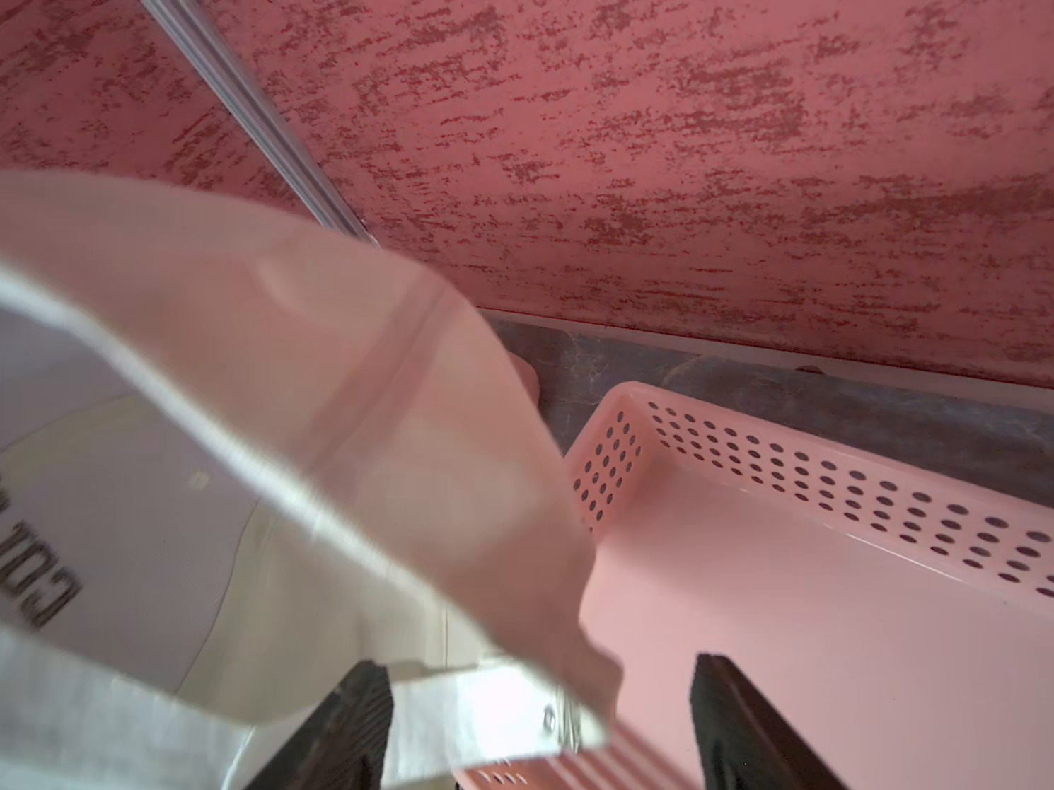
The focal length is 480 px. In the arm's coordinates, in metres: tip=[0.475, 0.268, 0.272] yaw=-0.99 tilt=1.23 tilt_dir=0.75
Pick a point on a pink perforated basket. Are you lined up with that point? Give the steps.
Pink perforated basket: at (984, 646)
Where the gripper would land if it went straight down: (589, 720)
Offset right in the picture ≈ 0.150 m
Offset up in the picture ≈ 0.059 m
Picture right, in the arm's axes = (cos(yaw), sin(yaw)) = (cos(-0.99), sin(-0.99)) = (0.549, -0.836)
Picture up, in the arm's axes = (-sin(yaw), cos(yaw)) = (0.836, 0.549)
Move = offset right · picture right + offset up · picture up = 0.150 · (0.549, -0.836) + 0.059 · (0.836, 0.549) = (0.132, -0.093) m
Target = tip + move = (0.475, 0.268) + (0.132, -0.093) = (0.607, 0.175) m
Distance to move = √(0.132² + (-0.093)²) = 0.161 m
Lined up (within 0.02 m)? 0.161 ≥ 0.02, so no
